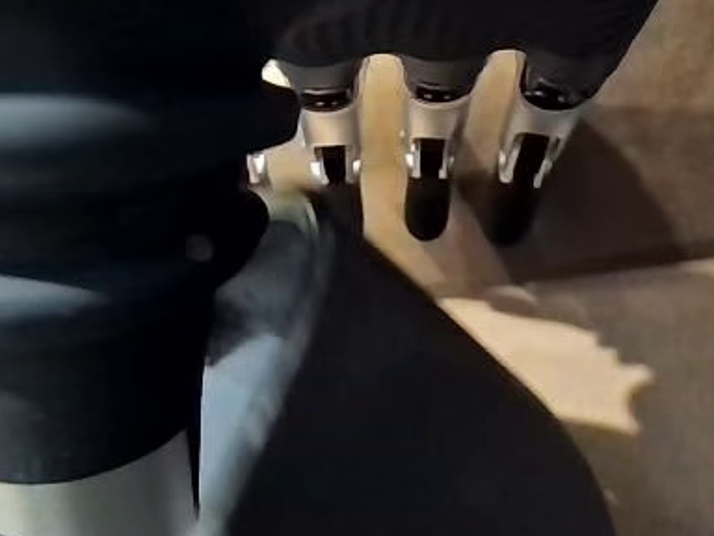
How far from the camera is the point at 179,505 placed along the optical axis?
0.239 ft

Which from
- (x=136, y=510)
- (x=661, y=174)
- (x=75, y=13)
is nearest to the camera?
(x=75, y=13)

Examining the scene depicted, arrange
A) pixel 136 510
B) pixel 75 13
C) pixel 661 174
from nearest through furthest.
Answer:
pixel 75 13, pixel 136 510, pixel 661 174

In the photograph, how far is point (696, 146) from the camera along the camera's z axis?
15.9cm

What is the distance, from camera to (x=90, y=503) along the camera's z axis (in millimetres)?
66

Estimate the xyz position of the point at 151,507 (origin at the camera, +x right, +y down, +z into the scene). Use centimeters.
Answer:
(-2.5, 2.9, 7.0)

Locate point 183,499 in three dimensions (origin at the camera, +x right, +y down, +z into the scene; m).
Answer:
(-0.022, 0.029, 0.073)

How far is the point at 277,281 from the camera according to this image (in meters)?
0.098

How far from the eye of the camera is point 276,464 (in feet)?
0.271

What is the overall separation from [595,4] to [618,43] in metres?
0.016

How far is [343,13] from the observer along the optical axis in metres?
0.079

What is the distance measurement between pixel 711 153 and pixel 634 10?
0.089 metres

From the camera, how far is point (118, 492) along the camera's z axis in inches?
2.64

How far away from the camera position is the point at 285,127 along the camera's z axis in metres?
0.066

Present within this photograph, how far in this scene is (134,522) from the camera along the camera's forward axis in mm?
70

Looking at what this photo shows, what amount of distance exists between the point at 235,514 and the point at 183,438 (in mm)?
15

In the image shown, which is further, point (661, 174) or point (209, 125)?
point (661, 174)

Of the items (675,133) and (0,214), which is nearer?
(0,214)

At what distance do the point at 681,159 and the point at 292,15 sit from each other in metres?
0.137

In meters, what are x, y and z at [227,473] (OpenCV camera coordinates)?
(-0.018, 0.029, 0.081)

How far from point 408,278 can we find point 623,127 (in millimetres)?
88

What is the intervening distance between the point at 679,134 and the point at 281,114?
0.454 feet

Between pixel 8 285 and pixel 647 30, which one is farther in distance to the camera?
pixel 647 30
